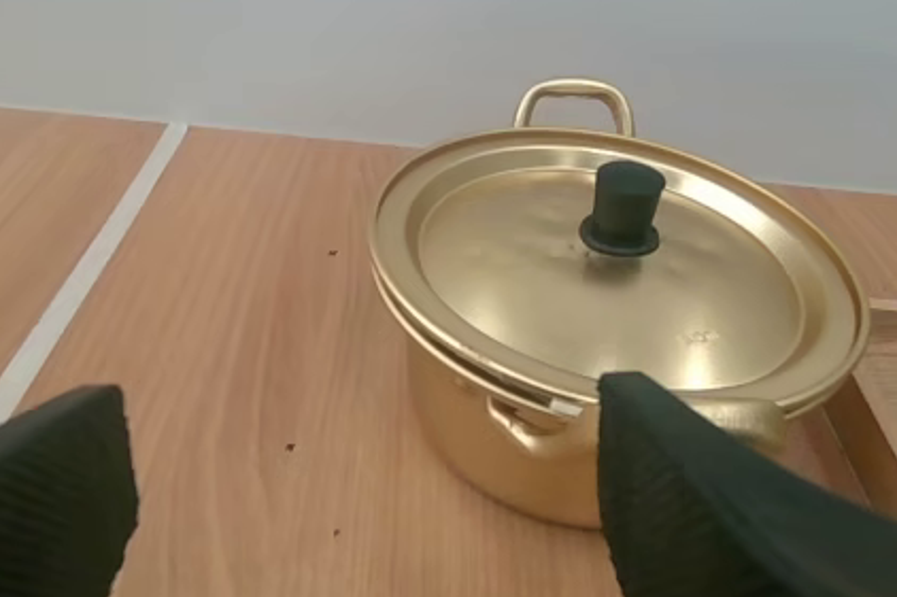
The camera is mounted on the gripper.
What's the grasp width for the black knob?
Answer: 2.1 centimetres
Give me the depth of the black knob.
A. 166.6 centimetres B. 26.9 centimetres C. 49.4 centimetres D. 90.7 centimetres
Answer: B
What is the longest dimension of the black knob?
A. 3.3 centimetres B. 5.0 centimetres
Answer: A
